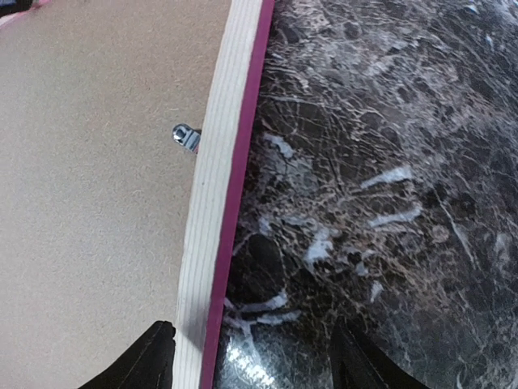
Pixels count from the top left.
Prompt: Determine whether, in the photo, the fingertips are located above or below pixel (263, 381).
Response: Above.

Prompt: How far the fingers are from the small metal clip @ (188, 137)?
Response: 3.3in.

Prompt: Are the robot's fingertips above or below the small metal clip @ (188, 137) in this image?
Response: Below.

